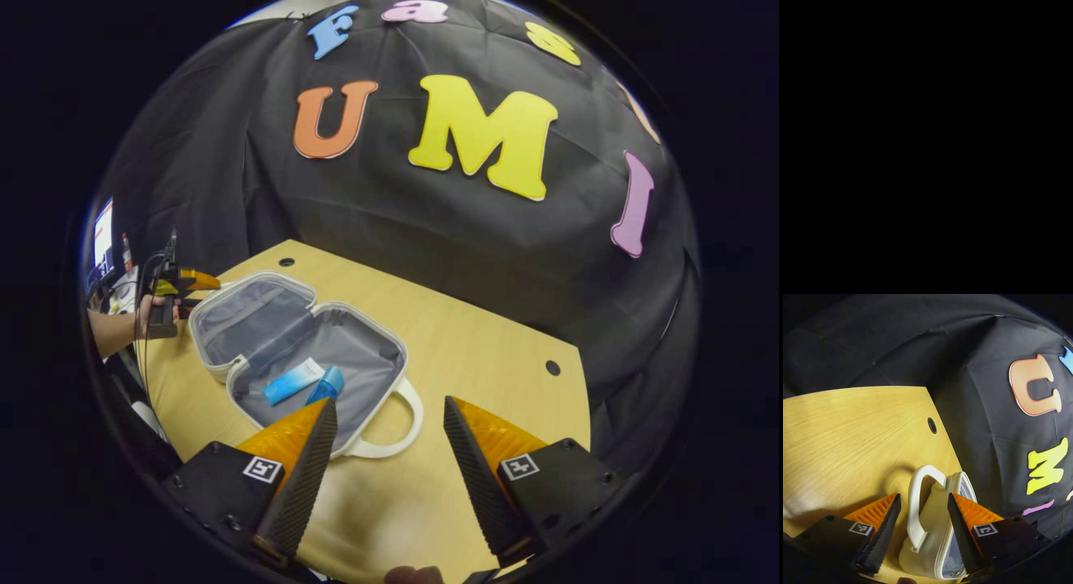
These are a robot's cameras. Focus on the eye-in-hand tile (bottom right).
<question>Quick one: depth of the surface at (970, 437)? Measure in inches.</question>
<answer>19.0 in</answer>
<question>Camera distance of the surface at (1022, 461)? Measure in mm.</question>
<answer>467 mm</answer>
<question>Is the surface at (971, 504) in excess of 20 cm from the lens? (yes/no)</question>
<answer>no</answer>
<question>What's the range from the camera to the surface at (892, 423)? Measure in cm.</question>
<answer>18.5 cm</answer>
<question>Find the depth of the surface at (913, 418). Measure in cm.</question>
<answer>25.7 cm</answer>
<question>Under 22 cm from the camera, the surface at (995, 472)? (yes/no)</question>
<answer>no</answer>
